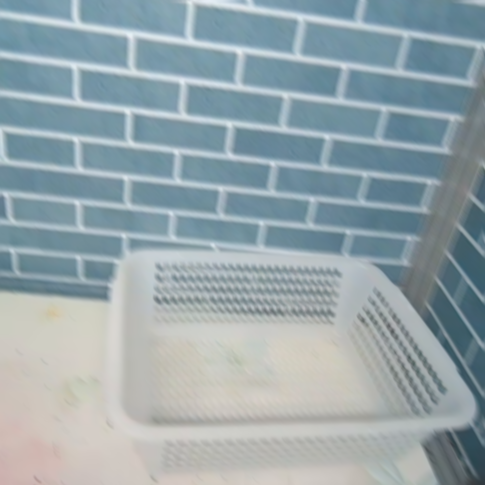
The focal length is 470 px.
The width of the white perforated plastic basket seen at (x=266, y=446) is 35.4 cm.
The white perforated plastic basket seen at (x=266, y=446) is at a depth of 42.1 cm.
